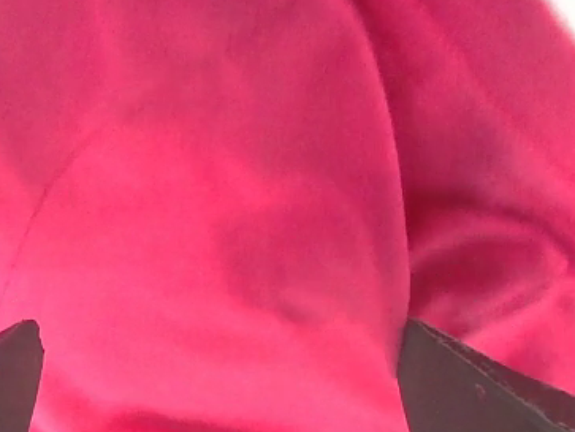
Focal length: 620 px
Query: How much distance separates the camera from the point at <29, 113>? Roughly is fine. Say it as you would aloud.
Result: fourteen centimetres
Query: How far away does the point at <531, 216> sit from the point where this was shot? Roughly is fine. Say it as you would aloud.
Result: fourteen centimetres
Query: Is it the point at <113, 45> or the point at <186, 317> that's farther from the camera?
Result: the point at <186, 317>
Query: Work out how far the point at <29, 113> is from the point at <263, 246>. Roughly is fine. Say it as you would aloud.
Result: six centimetres
